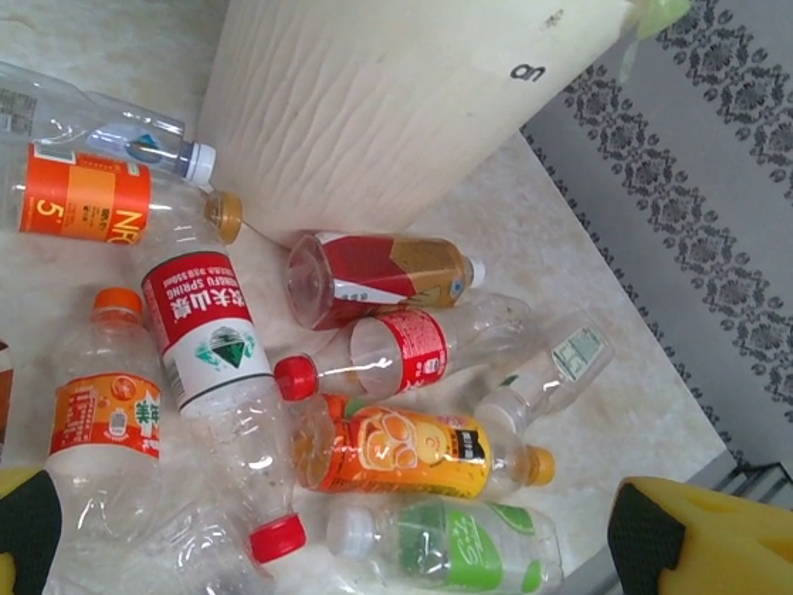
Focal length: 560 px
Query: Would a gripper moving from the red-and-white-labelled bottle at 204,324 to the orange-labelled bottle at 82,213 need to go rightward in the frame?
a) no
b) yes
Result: a
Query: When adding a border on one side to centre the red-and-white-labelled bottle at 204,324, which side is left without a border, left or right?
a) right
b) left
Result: a
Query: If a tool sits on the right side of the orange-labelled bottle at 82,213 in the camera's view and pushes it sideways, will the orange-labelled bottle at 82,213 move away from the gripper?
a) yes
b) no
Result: a
